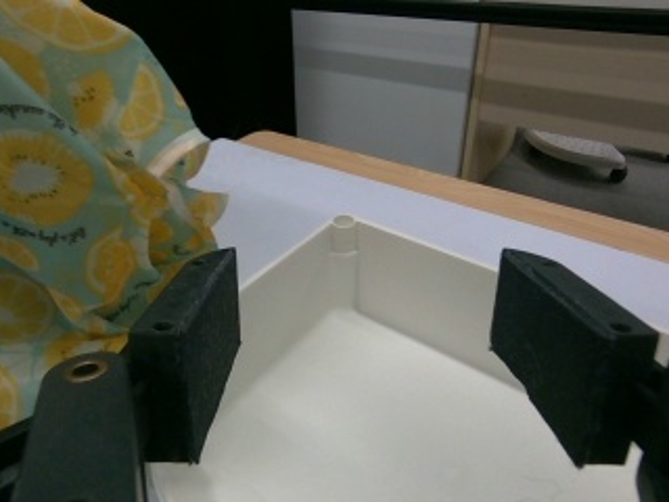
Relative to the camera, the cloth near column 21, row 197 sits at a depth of 19.6 centimetres.
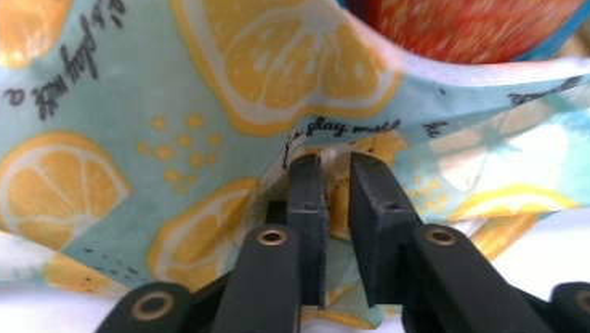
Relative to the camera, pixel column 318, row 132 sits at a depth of 9.8 centimetres.
